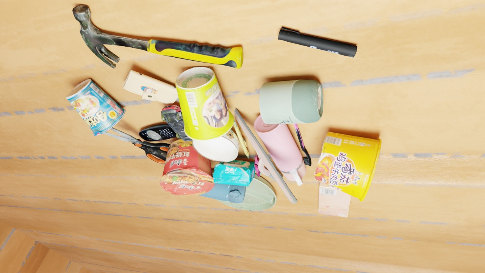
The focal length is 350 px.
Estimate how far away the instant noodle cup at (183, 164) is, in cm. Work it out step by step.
Edges: (186, 141), (186, 194)
Real size parallel to the image plane ~ 14.0 cm
Size in pixels = 194 - 141 = 53 px
Distance from the camera = focal length * real size / size in pixels = 350 * 14.0 / 53 = 92.5 cm
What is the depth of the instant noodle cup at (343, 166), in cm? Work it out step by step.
Edges: (379, 138), (361, 201)
Real size parallel to the image plane ~ 13.7 cm
Size in pixels = sqrt((379 - 361)**2 + (201 - 138)**2) = 66 px
Distance from the camera = focal length * real size / size in pixels = 350 * 13.7 / 66 = 72.7 cm
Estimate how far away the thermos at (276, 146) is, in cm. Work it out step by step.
Edges: (260, 115), (301, 184)
Real size parallel to the image plane ~ 18.5 cm
Size in pixels = sqrt((301 - 260)**2 + (184 - 115)**2) = 80 px
Distance from the camera = focal length * real size / size in pixels = 350 * 18.5 / 80 = 80.9 cm
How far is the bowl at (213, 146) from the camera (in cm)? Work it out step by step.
Edges: (192, 145), (239, 145)
Real size parallel to the image plane ~ 11.2 cm
Size in pixels = 239 - 192 = 47 px
Distance from the camera = focal length * real size / size in pixels = 350 * 11.2 / 47 = 83.4 cm
